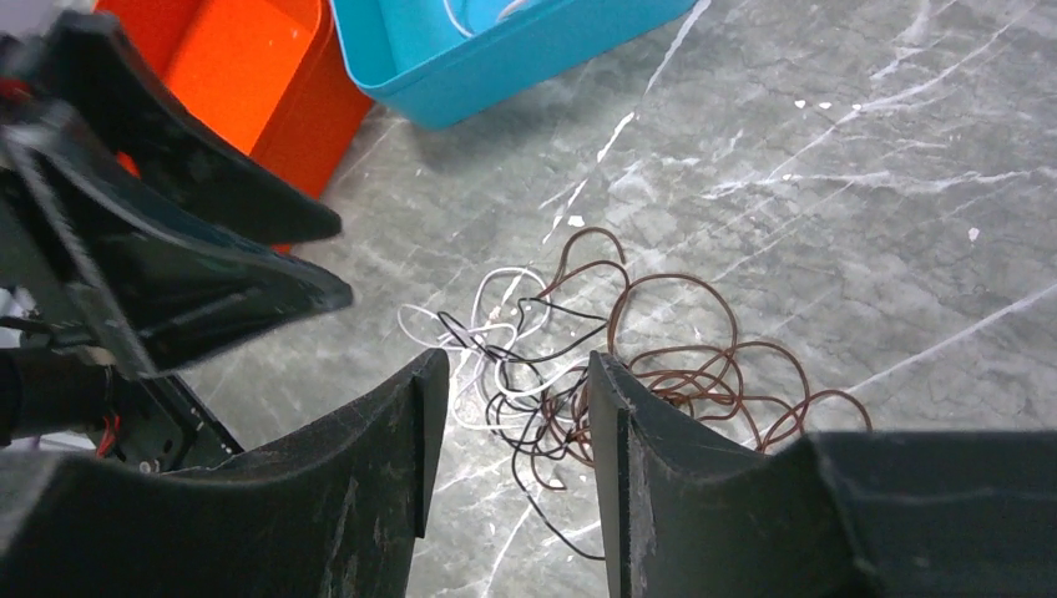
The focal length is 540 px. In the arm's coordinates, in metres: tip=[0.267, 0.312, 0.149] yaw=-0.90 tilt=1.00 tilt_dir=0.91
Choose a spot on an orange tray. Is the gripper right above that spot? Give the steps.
Orange tray: at (243, 55)
Where the gripper would land: (622, 354)
Offset right in the picture ≈ -0.267 m
Offset up in the picture ≈ 0.208 m
Picture right, in the arm's axes = (cos(yaw), sin(yaw)) = (cos(-0.90), sin(-0.90)) = (0.622, -0.783)
Picture up, in the arm's axes = (-sin(yaw), cos(yaw)) = (0.783, 0.622)
Move = offset right × picture right + offset up × picture up = -0.267 × (0.622, -0.783) + 0.208 × (0.783, 0.622) = (-0.003, 0.338) m
Target = tip + move = (0.267, 0.312) + (-0.003, 0.338) = (0.264, 0.650) m
Length of the move = √((-0.003)² + 0.338²) = 0.338 m
Lined up (within 0.02 m)? 0.338 ≥ 0.02, so no
